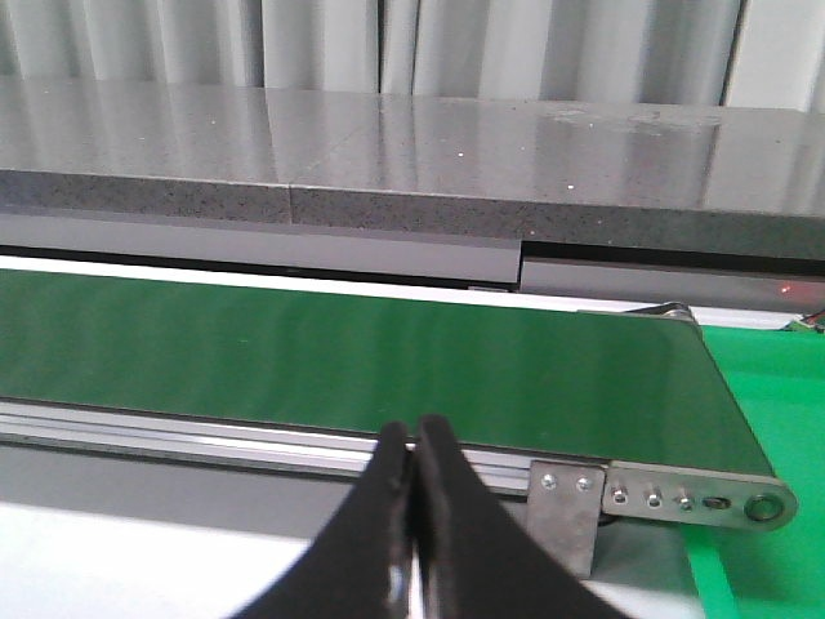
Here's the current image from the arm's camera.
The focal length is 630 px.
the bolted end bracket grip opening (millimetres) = 26
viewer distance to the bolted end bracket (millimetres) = 286
